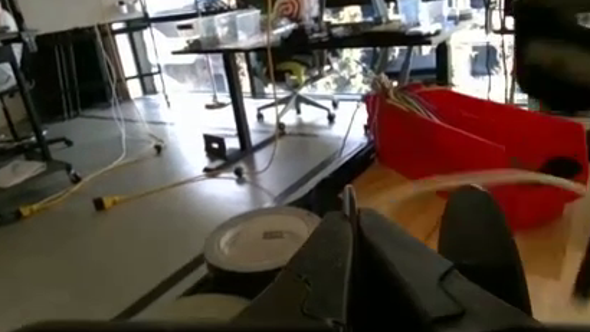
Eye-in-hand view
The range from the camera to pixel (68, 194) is 10.0 ft.
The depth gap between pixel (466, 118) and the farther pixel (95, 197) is 7.6 ft.
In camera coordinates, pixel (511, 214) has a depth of 1.6 ft.
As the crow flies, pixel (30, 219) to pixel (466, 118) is 9.3 ft.
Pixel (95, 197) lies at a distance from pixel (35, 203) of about 1.3 ft.
